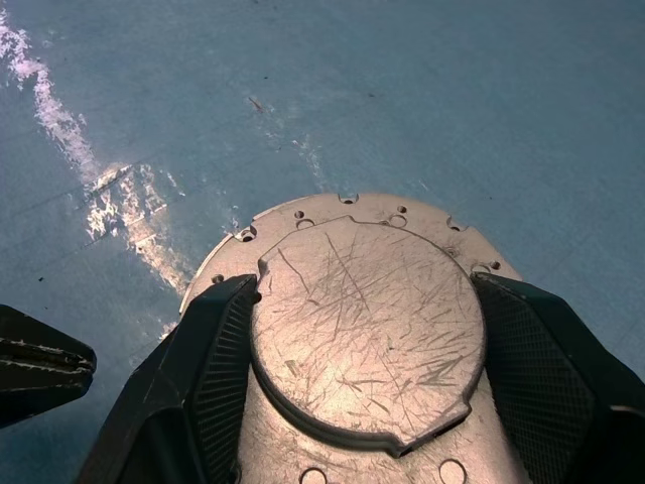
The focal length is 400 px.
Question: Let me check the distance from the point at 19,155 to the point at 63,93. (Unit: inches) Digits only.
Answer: 1.6

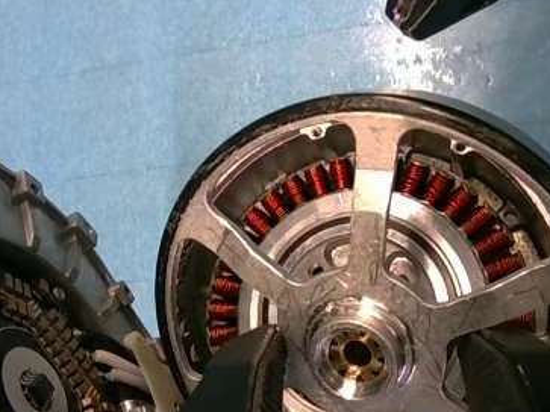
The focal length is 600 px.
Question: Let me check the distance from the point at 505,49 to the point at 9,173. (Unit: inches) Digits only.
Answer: 5.6

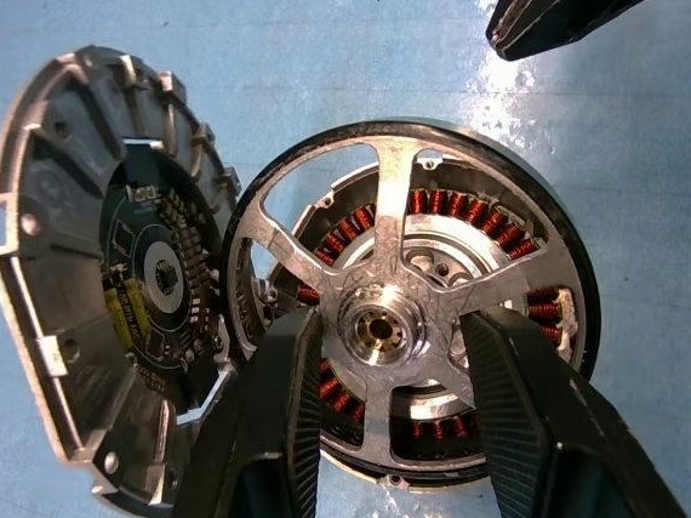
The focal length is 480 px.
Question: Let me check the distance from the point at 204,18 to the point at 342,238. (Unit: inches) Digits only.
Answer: 8.1

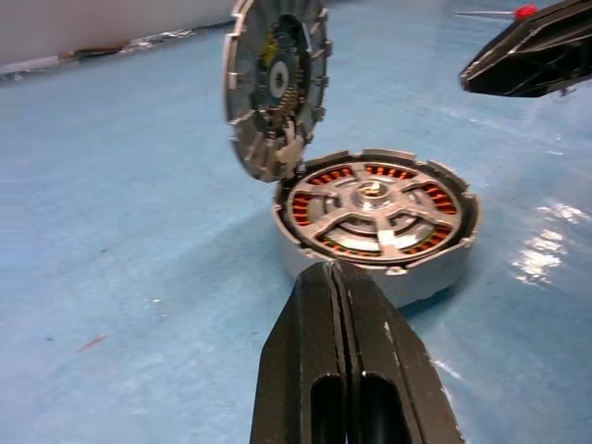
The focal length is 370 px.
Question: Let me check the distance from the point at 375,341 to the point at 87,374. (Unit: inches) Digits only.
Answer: 5.6

